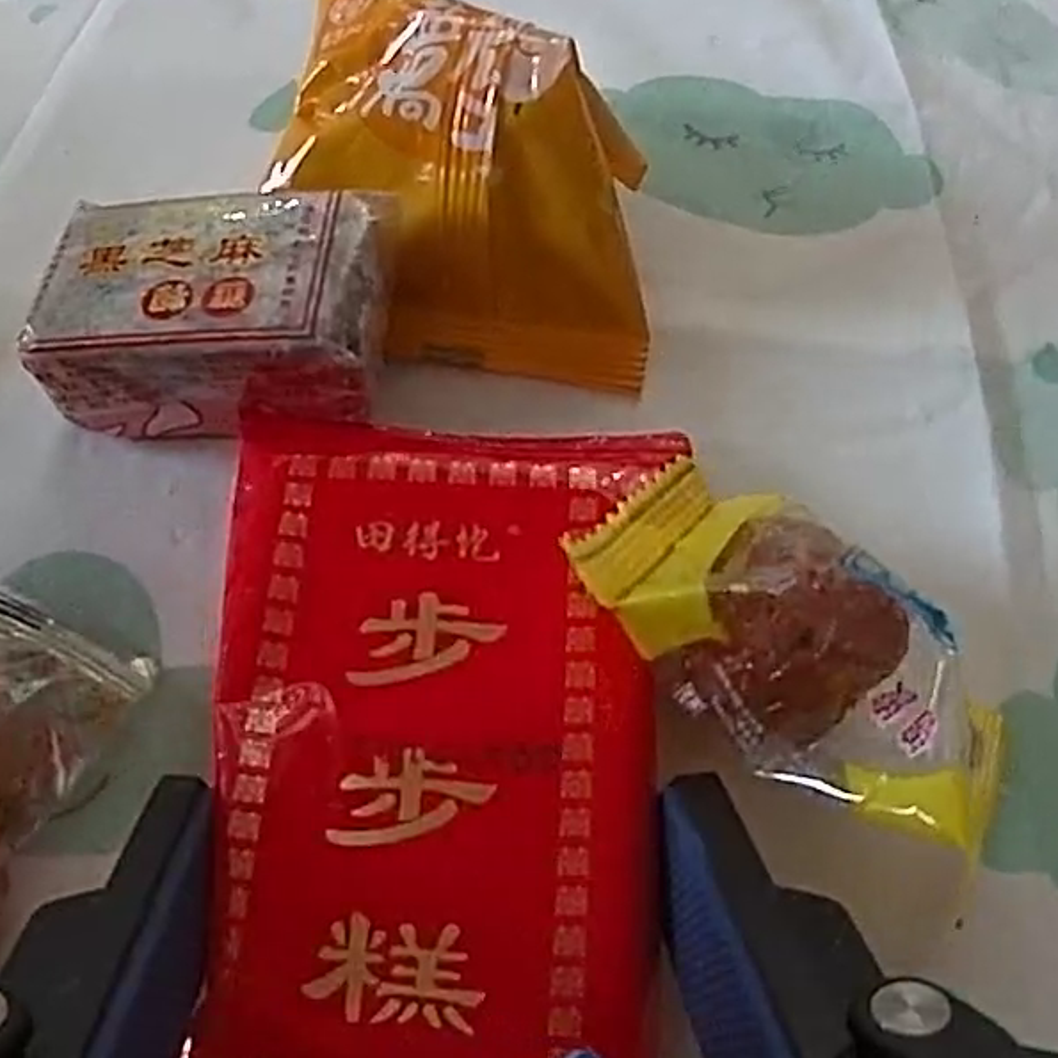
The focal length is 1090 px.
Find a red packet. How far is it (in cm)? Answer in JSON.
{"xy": [438, 865], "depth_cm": 10.8}
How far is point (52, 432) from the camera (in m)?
0.165
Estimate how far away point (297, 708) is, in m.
0.118
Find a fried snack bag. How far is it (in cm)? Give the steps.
Position in the image: (438, 102)
Edges: (436, 361), (511, 19)
Apparent size = sqrt((511 - 436)^2 + (361 - 19)^2) = 350 px
Real size ≈ 5.3 cm
Distance = focal length * real size / apparent size = 1090 * 5.3 / 350 = 16.5 cm
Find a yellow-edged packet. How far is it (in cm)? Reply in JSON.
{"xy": [785, 632], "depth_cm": 11.2}
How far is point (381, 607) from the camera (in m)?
0.124
